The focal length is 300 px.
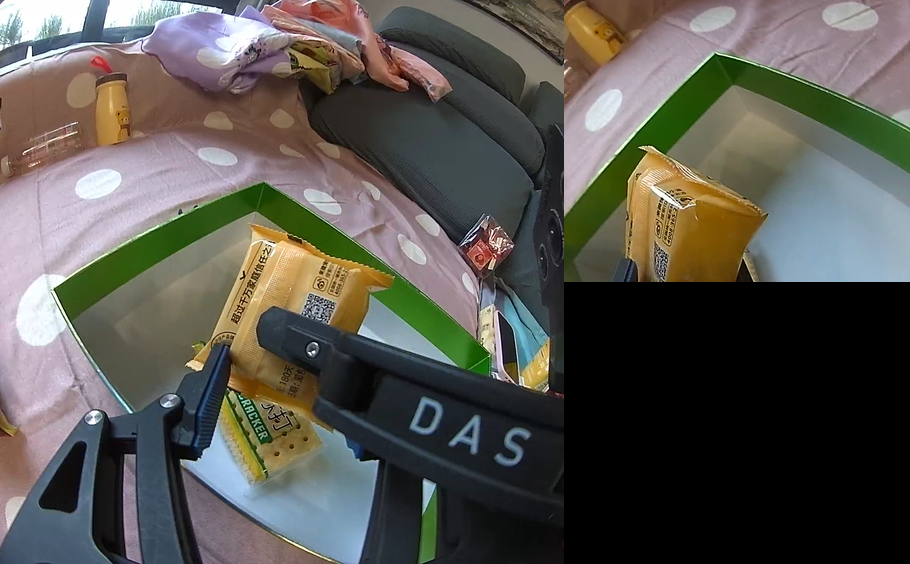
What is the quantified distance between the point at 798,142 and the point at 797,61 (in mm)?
104

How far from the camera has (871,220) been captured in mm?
176

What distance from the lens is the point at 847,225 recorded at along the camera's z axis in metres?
0.181

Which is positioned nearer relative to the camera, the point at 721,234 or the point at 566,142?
the point at 721,234

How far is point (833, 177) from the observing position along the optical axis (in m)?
0.205

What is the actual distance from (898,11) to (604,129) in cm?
39.5

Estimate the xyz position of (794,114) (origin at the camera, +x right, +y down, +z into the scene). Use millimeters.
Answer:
(41, -19, 210)

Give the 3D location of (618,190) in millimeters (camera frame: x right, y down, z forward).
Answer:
(-88, 36, 209)

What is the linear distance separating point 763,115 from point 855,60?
0.371 feet

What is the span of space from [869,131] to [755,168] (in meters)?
0.106

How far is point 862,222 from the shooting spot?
0.179 metres

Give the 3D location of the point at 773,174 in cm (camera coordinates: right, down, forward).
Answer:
(2.8, 2.5, 22.6)

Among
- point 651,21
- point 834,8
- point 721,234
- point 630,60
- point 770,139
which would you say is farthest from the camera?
point 651,21

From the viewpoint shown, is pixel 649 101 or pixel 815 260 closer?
pixel 815 260

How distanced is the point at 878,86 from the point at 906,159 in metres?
0.125

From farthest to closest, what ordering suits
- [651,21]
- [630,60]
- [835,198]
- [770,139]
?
1. [651,21]
2. [630,60]
3. [770,139]
4. [835,198]

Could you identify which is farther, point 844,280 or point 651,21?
point 651,21

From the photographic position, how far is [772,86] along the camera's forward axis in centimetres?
20.2

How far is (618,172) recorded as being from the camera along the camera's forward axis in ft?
0.672

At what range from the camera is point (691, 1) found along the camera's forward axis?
1.569 feet

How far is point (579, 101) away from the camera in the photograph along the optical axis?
0.429 m

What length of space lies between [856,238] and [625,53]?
43.1cm

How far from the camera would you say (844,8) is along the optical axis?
33.1 cm
